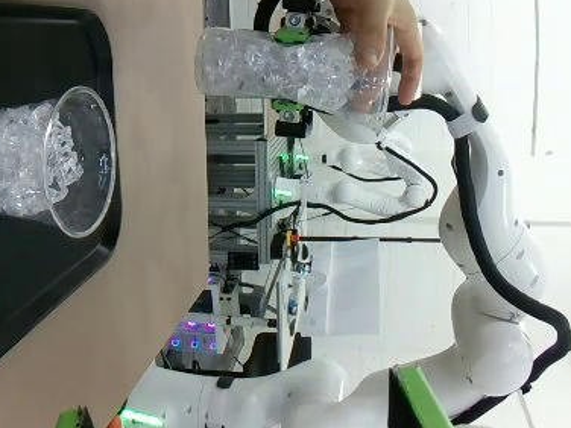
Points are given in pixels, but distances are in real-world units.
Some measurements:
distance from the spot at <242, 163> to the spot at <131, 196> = 174 centimetres.
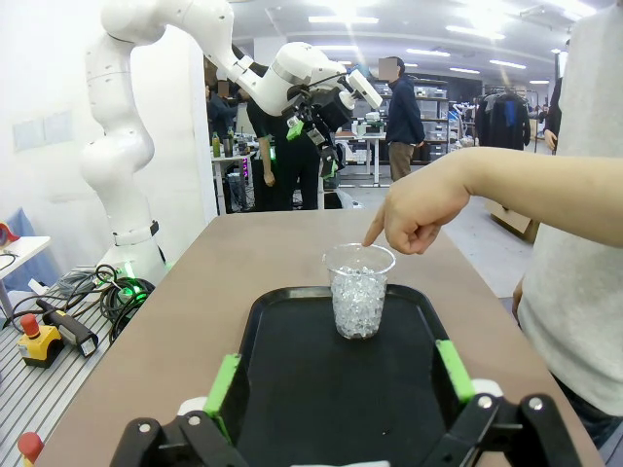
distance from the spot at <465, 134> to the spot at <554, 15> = 274 centimetres.
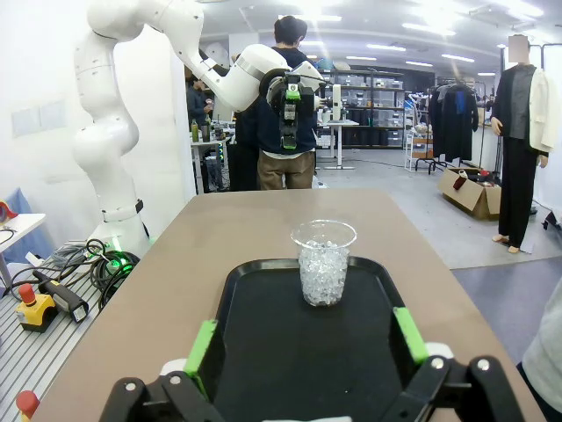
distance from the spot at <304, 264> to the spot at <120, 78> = 176 centimetres.
